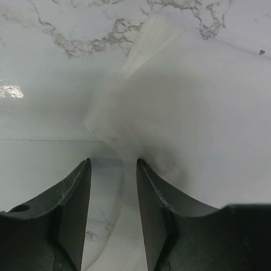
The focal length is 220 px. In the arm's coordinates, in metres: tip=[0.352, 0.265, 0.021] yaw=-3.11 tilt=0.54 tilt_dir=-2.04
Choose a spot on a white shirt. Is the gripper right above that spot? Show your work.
White shirt: at (207, 113)
Spot straight below the gripper: (109, 160)
Error right in the image ≈ 0.073 m
Error up in the image ≈ 0.029 m
Image right, in the arm's axes = (cos(yaw), sin(yaw)) = (cos(-3.11), sin(-3.11)) = (-1.000, -0.032)
Image up, in the arm's axes = (-sin(yaw), cos(yaw)) = (0.032, -1.000)
Move = error right × image right + error up × image up = 0.073 × (-1.000, -0.032) + 0.029 × (0.032, -1.000) = (-0.072, -0.031) m
Target = tip + move = (0.352, 0.265) + (-0.072, -0.031) = (0.280, 0.234) m
Length of the move = √((-0.072)² + (-0.031)²) = 0.078 m
Lined up (within 0.02 m)? 0.078 ≥ 0.02, so no
